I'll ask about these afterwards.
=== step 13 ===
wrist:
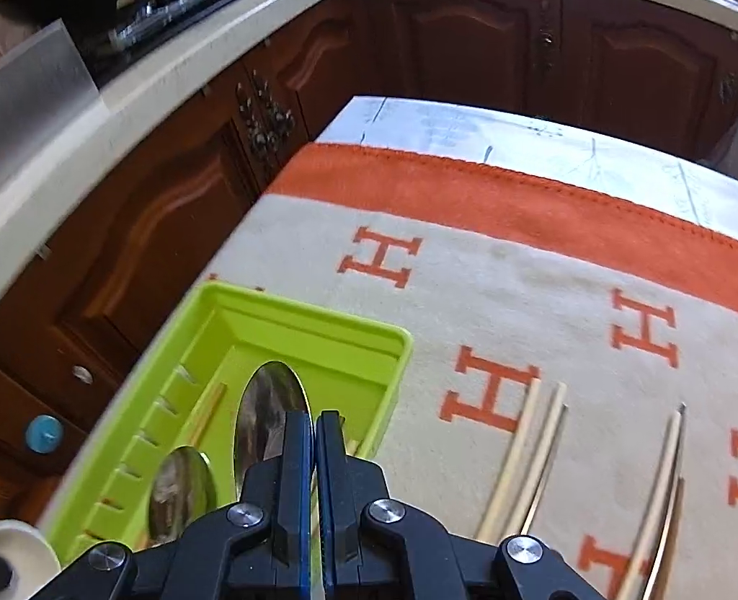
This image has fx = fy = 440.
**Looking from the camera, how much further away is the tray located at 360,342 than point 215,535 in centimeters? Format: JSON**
{"result_cm": 14.1}

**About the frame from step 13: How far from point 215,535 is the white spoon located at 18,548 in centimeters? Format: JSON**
{"result_cm": 12.0}

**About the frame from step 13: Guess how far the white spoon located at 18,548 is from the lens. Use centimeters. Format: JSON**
{"result_cm": 10.7}

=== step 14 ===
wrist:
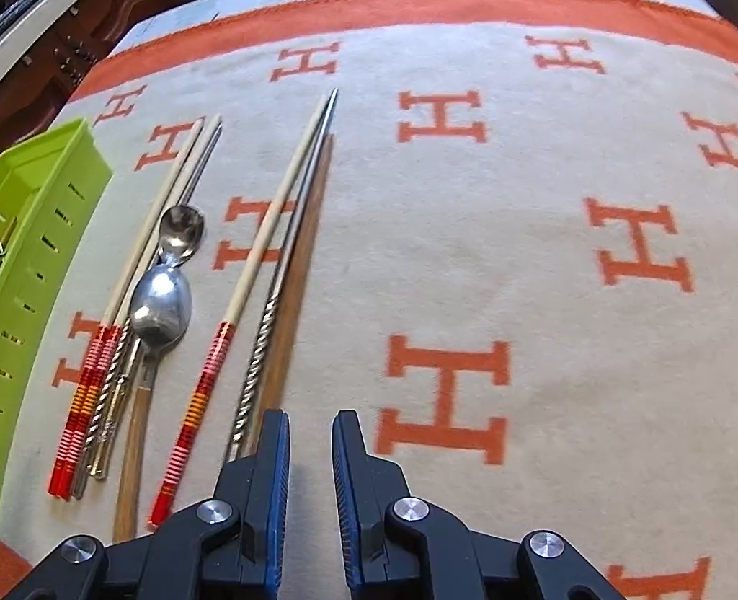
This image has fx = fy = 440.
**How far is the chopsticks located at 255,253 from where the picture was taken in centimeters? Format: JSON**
{"result_cm": 19.9}

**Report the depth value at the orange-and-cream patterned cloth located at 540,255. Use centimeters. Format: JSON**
{"result_cm": 17.6}

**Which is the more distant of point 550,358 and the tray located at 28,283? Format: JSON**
{"result": "tray located at 28,283"}

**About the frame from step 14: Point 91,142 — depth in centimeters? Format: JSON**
{"result_cm": 23.9}

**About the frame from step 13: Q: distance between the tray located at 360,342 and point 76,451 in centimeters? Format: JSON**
{"result_cm": 32.9}

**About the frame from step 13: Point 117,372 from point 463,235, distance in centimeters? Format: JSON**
{"result_cm": 34.6}

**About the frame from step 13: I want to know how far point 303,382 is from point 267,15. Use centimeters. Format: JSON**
{"result_cm": 44.7}

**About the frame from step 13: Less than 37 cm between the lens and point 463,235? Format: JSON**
{"result": true}

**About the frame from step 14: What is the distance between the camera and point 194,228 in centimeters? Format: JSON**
{"result_cm": 20.9}

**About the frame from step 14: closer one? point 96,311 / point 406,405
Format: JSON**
{"result": "point 406,405"}

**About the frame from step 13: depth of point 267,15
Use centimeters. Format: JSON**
{"result_cm": 44.3}

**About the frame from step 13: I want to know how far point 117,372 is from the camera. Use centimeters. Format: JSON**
{"result_cm": 38.6}

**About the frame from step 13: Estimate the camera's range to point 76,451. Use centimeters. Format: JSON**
{"result_cm": 34.2}

